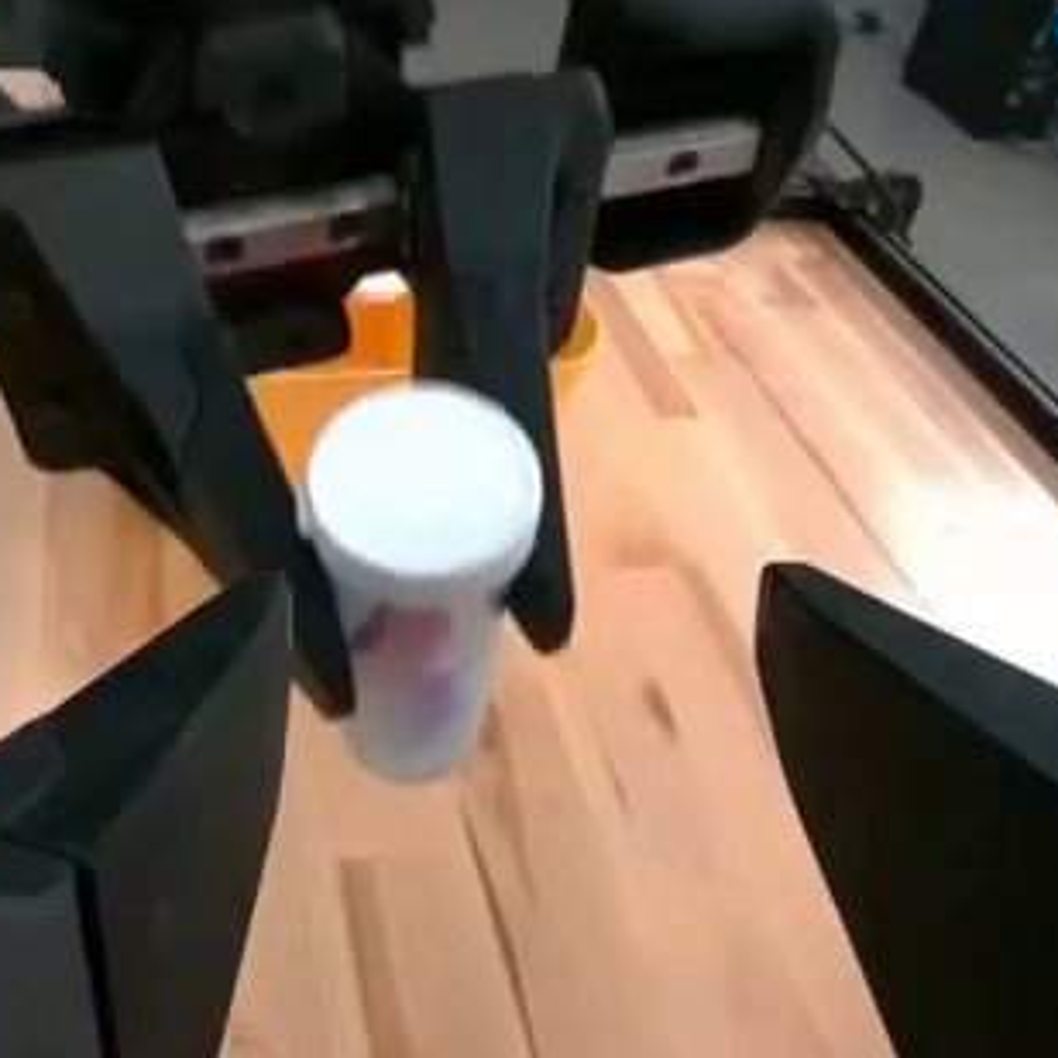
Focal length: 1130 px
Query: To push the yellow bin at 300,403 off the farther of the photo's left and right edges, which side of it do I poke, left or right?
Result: left
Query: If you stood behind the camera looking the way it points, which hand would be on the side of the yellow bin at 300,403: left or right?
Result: left
